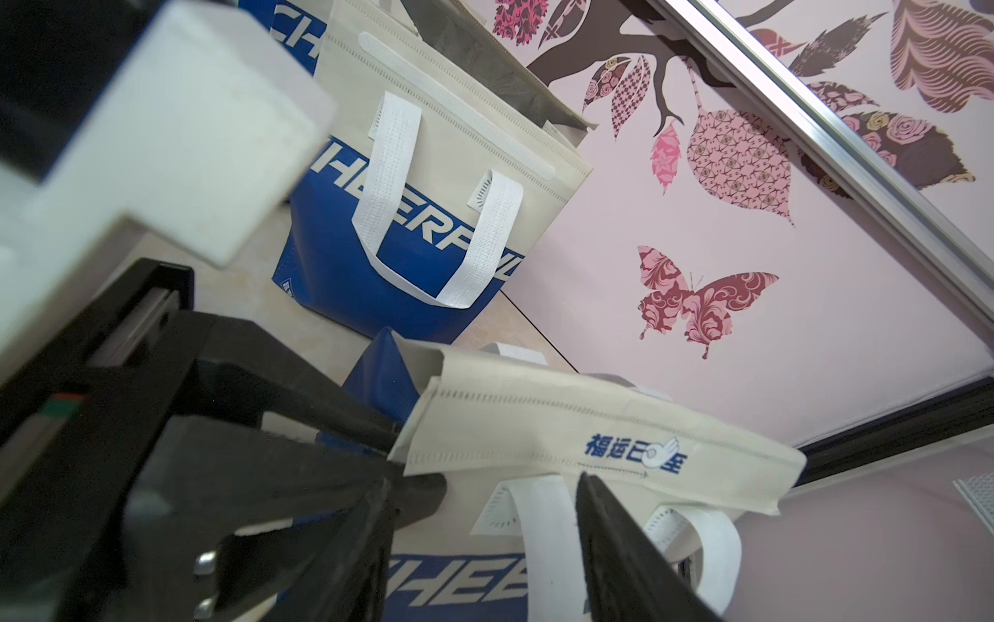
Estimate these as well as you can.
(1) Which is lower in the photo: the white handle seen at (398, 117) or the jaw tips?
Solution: the jaw tips
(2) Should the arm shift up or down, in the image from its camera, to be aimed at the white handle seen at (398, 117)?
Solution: up
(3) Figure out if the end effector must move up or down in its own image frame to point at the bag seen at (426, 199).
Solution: up
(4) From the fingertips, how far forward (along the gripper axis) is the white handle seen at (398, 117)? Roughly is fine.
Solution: approximately 20 centimetres
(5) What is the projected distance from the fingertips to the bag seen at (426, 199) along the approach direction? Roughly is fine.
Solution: approximately 22 centimetres
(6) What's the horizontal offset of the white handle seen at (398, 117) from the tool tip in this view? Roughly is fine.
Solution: left: 6 centimetres
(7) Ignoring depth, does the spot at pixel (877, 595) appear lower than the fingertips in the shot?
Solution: yes
